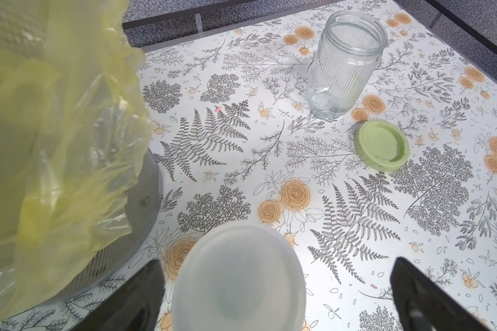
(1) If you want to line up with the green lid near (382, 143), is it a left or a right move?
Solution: Right for the green lid near (382, 143).
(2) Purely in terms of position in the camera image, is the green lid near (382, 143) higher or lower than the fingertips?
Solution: The green lid near (382, 143) is higher in the camera image.
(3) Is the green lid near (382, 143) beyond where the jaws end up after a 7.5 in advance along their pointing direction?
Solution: Yes.
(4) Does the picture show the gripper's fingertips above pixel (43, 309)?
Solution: Yes.
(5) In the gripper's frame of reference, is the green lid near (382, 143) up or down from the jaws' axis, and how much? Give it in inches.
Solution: Move 3.2 in down.
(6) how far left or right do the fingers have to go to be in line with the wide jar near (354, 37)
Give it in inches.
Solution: 4.0 in right, approximately.
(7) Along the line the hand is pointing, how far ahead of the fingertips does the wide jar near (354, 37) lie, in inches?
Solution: 10.1 in or so.
